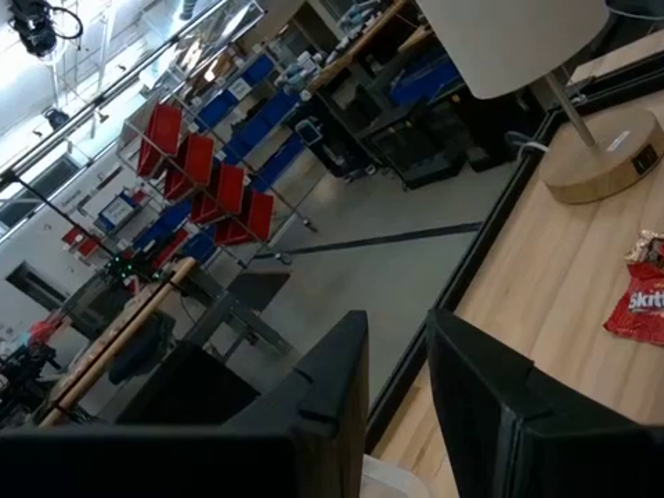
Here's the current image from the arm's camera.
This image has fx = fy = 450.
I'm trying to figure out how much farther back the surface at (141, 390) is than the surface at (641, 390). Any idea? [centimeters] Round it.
by 204 cm
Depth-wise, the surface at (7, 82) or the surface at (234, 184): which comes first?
I'd say the surface at (234, 184).
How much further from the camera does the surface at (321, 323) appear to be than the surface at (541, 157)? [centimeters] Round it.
Just about 215 cm.
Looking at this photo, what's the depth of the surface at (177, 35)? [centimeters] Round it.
It's 513 cm away.
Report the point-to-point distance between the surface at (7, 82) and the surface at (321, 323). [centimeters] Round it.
My estimate is 412 cm.
